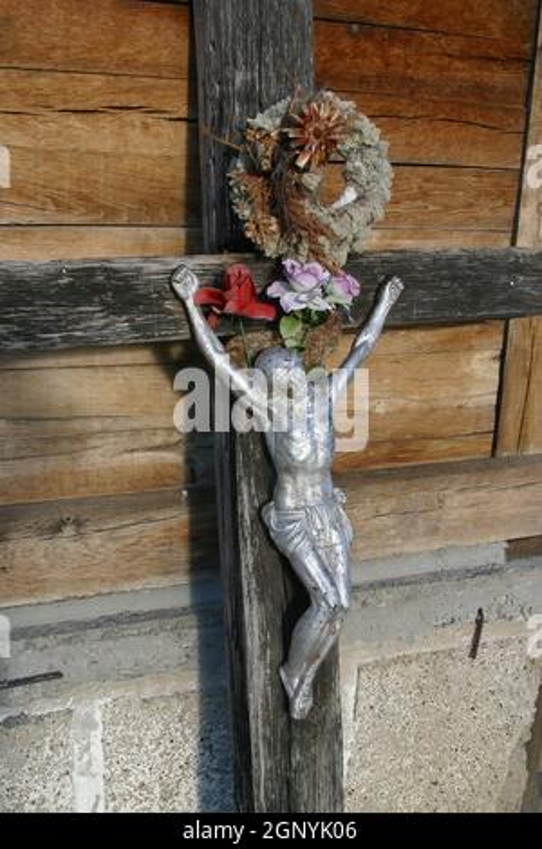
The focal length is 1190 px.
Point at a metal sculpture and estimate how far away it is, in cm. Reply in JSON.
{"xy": [300, 475], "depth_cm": 156.8}
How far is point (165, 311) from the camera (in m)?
1.527
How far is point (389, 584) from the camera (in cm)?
197.5
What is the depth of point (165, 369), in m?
1.777
